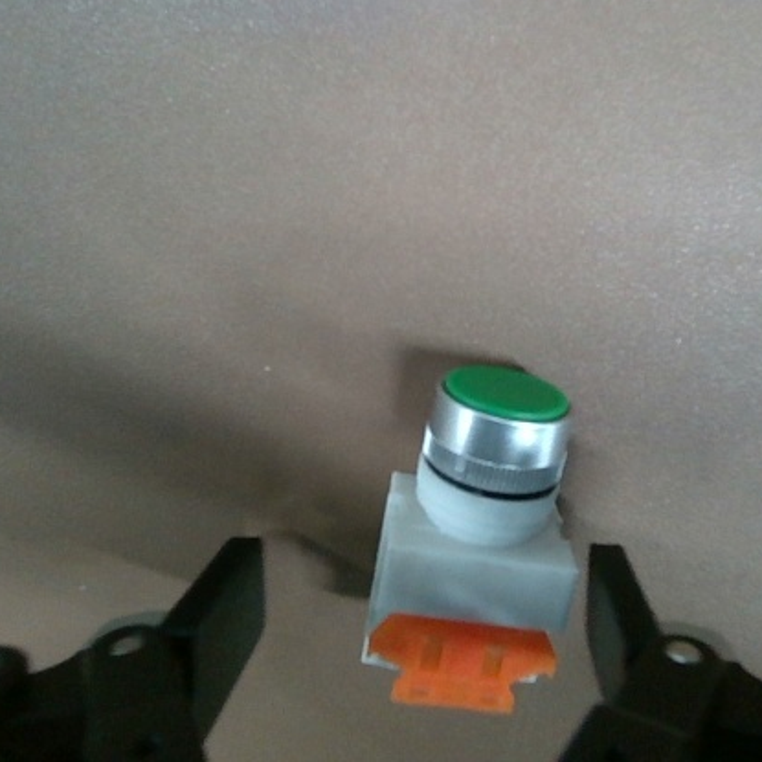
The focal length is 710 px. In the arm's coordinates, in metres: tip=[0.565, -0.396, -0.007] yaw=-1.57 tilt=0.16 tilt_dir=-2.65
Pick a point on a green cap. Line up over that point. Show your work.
Green cap: at (504, 392)
Spot straight below the gripper: (425, 598)
Gap right in the picture ~ 0.016 m
Gap up in the picture ~ 0.055 m
Picture right, in the arm's axes = (cos(yaw), sin(yaw)) = (cos(-1.57), sin(-1.57)) = (0.001, -1.000)
Picture up, in the arm's axes = (-sin(yaw), cos(yaw)) = (1.000, 0.001)
Move = gap right * picture right + gap up * picture up = 0.016 * (0.001, -1.000) + 0.055 * (1.000, 0.001) = (0.055, -0.016) m
New position = tip + move = (0.565, -0.396) + (0.055, -0.016) = (0.620, -0.412) m
Distance to move = sqrt(0.055**2 + (-0.016)**2) = 0.057 m
Lined up before the move (within 0.02 m)? 0.057 >= 0.02, so no
